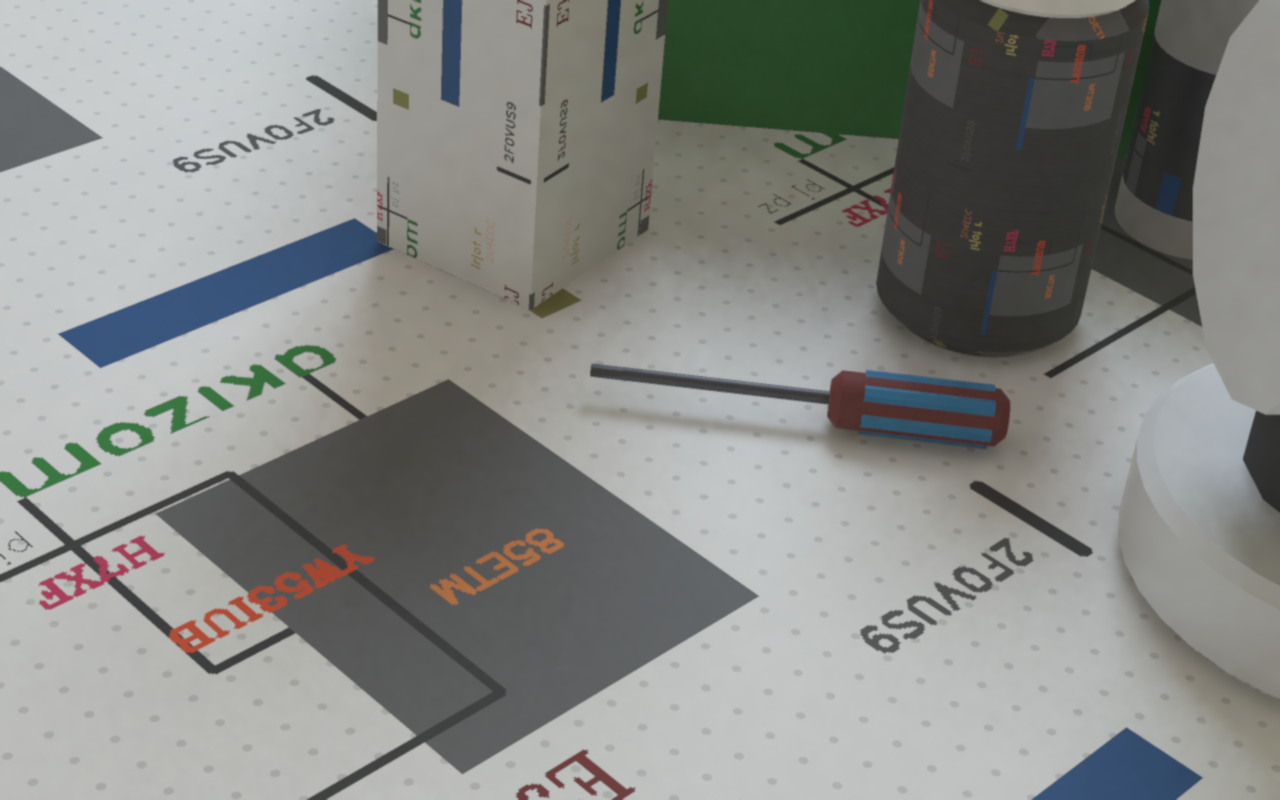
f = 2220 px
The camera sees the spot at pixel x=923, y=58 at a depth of 676 millimetres.
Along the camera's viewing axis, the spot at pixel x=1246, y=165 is 575 millimetres out.
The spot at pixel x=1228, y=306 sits 586 millimetres from the camera.
